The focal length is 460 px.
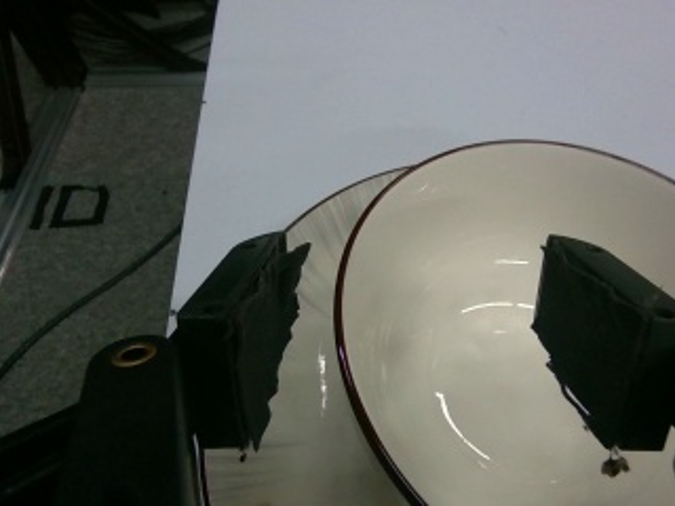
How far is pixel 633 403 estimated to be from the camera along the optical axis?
7.1 centimetres

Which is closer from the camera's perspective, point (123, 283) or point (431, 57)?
point (431, 57)

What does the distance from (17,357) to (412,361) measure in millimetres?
911

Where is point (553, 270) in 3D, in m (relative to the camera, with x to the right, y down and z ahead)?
(0.045, 0.004, 0.092)

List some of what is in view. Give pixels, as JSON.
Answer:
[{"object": "bowl", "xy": [496, 262]}]

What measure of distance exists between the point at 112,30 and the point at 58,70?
0.577 feet

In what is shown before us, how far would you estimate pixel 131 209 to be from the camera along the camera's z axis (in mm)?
1027

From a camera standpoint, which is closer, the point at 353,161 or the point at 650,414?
the point at 650,414

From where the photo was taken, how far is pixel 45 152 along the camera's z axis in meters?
1.130

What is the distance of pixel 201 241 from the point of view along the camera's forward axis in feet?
0.659

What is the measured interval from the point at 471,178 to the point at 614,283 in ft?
0.222

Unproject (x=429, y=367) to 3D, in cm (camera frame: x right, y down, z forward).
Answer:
(3.3, 4.1, 16.3)

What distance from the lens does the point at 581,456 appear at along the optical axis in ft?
0.473

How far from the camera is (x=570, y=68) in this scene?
0.268 m

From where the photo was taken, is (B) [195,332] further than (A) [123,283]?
No

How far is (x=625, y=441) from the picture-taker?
0.073 metres

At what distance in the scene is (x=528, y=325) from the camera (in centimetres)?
16.9
